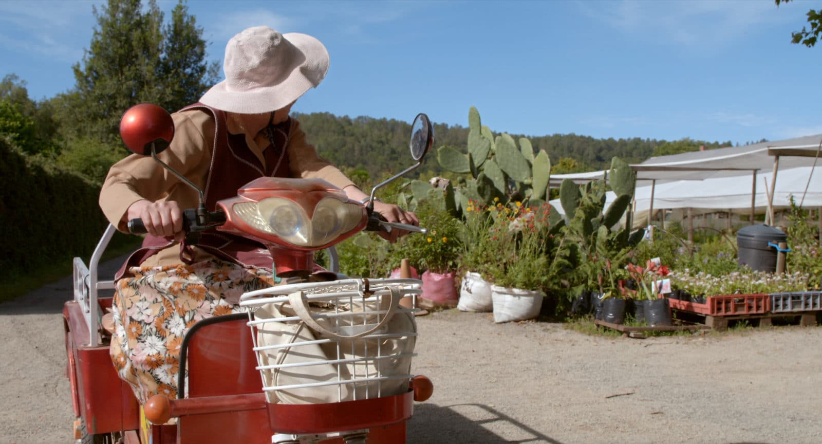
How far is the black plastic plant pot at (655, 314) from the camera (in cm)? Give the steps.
Edge pixels: (643, 312), (670, 312)
Physical span ≈ 28.0 cm
Apparent span = 670 − 643 = 27 px
Focal length ≈ 670 px
Depth = focal length × physical span ÷ apparent span = 670 × 28.0 ÷ 27 = 694.8 cm
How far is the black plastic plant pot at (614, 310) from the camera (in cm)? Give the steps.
Edge pixels: (613, 297), (613, 323)
Physical span ≈ 27.9 cm
Apparent span = 323 − 297 = 26 px
Depth = focal length × physical span ÷ apparent span = 670 × 27.9 ÷ 26 = 719.0 cm
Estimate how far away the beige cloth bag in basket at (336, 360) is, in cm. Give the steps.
Edge pixels: (253, 334), (417, 334)
Physical span ≈ 35.3 cm
Apparent span = 417 − 253 = 164 px
Depth = focal length × physical span ÷ apparent span = 670 × 35.3 ÷ 164 = 144.2 cm
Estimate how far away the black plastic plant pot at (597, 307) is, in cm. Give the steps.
Edge pixels: (596, 292), (595, 319)
Physical span ≈ 28.9 cm
Apparent span = √((596 − 595)² + (319 − 292)²) = 27 px
Depth = focal length × physical span ÷ apparent span = 670 × 28.9 ÷ 27 = 717.1 cm
